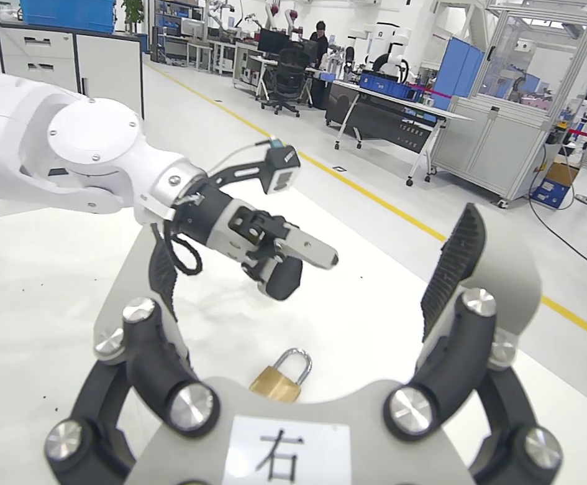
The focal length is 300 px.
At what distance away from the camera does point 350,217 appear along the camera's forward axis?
7.239 feet

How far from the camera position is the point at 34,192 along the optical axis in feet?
0.829

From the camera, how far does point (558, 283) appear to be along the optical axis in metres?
1.893

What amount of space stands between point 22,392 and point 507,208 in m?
3.506

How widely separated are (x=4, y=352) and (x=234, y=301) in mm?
270

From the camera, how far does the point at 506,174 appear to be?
8.951ft

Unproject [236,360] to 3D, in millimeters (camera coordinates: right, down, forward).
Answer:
(-62, 135, 356)

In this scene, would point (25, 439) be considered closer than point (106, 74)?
Yes

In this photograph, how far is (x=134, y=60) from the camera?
6.116 feet

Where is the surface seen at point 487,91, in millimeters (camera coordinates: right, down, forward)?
(1984, -1518, 2727)

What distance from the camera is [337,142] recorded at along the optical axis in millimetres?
3572

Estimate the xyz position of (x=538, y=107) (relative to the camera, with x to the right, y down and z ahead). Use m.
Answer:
(2.260, -1.216, 2.445)

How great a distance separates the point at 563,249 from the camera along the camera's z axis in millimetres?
2285

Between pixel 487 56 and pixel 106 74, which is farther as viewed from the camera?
pixel 487 56

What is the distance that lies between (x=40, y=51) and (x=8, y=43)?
166mm

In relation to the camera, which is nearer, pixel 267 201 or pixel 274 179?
pixel 274 179

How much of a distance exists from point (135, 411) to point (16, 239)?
0.372 m

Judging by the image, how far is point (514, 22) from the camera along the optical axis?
233.1cm

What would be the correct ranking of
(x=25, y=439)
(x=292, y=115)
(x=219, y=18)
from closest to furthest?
(x=25, y=439) < (x=292, y=115) < (x=219, y=18)

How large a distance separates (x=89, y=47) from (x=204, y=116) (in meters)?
2.055

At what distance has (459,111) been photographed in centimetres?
285.8

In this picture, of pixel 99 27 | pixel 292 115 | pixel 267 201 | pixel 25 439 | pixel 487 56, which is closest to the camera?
pixel 25 439

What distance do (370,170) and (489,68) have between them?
1.500 metres
